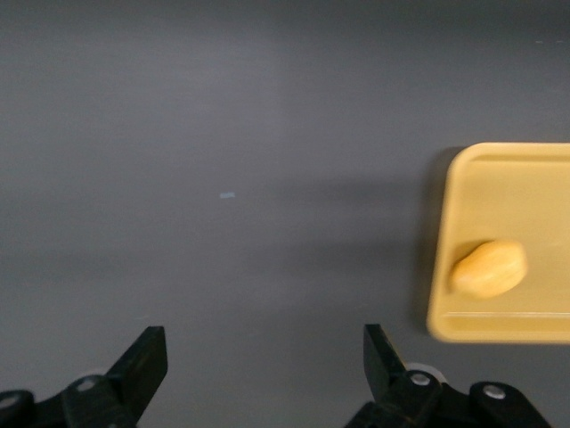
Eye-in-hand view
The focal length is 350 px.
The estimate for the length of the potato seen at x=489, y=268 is 102 millimeters.
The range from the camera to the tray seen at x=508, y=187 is 427 millimeters.
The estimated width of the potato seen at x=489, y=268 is 61 millimeters.
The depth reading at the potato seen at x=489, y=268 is 419 millimeters.
